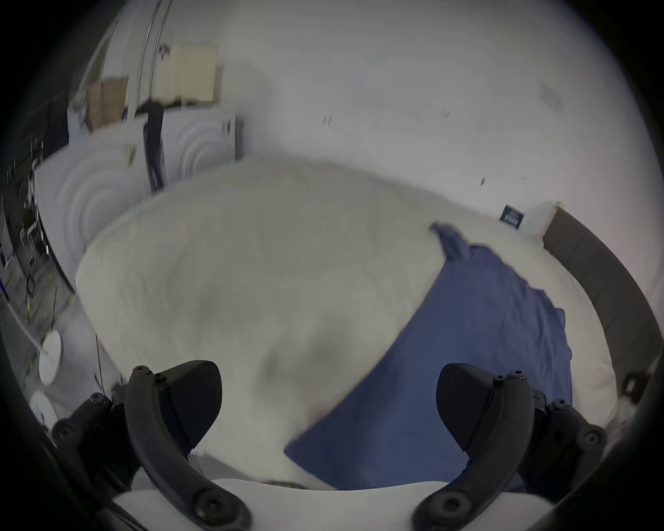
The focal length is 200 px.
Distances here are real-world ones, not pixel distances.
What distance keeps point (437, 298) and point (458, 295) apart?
0.194ft

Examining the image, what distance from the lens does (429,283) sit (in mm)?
363

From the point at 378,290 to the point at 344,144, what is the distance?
101.8 centimetres

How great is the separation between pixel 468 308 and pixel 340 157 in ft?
3.506

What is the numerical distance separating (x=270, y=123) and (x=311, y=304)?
1.298 m

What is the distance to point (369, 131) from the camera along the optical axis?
36.50 inches

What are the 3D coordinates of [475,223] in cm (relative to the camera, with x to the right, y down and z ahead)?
(65.7, -19.8, 73.8)

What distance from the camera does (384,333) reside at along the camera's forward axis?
0.883 ft

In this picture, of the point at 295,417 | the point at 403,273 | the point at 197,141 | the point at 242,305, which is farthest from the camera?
the point at 197,141

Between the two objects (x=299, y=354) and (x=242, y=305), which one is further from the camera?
(x=242, y=305)

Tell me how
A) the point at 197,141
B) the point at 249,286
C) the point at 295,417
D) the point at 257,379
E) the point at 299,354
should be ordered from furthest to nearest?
the point at 197,141 > the point at 249,286 > the point at 299,354 > the point at 257,379 > the point at 295,417

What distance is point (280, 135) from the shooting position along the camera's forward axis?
3.522 ft

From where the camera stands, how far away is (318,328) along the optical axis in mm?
262

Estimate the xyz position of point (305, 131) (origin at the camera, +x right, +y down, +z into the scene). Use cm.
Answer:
(-16.6, -82.8, 102.2)

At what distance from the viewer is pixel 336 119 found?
93.0cm

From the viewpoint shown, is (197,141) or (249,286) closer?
(249,286)

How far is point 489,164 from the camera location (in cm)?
78.5

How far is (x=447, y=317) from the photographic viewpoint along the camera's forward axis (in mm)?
301

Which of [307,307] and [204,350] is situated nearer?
[204,350]

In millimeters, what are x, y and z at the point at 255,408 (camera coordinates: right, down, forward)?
(-86, 159, 173)

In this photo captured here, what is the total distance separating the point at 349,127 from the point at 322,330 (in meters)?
1.120

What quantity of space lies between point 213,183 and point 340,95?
840mm

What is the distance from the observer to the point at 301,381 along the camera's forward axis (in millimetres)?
206
